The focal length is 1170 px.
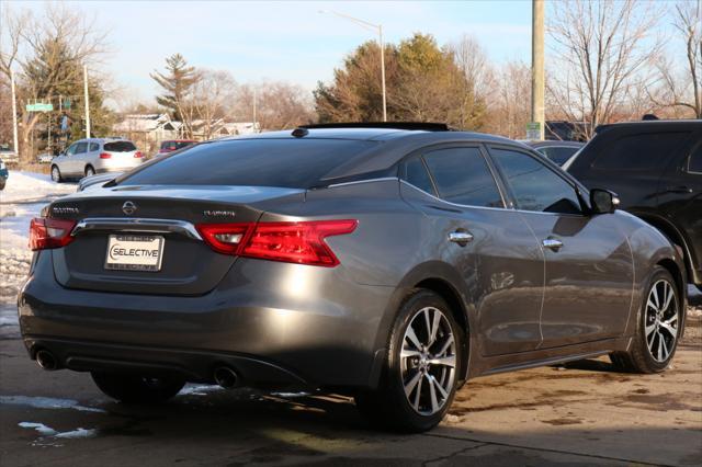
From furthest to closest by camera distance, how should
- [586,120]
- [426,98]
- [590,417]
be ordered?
[426,98] > [586,120] > [590,417]

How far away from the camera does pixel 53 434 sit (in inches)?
223

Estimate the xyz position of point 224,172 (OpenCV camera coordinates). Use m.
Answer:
(-0.64, -0.31, 5.89)

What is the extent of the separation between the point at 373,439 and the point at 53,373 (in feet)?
9.43

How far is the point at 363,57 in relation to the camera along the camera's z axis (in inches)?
2680

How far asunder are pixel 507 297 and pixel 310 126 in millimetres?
1649

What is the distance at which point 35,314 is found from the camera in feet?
18.3

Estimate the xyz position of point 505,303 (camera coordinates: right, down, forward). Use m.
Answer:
(0.83, 0.37, 6.27)

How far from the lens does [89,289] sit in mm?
5434

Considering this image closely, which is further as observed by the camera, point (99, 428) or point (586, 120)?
point (586, 120)

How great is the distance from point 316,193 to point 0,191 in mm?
37699

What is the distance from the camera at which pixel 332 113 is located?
67688mm

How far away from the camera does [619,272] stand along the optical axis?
727 cm

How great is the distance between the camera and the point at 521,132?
56.3 m

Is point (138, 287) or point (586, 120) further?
point (586, 120)

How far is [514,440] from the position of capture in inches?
218

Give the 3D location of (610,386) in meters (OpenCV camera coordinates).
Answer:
(1.61, 0.95, 7.24)

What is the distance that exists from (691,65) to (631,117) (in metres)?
3.26

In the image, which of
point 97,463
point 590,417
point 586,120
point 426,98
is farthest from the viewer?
point 426,98

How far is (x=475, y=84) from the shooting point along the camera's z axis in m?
64.2

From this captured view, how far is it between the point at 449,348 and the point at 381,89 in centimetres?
6061

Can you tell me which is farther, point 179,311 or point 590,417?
point 590,417

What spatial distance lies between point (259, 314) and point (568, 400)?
2392 mm
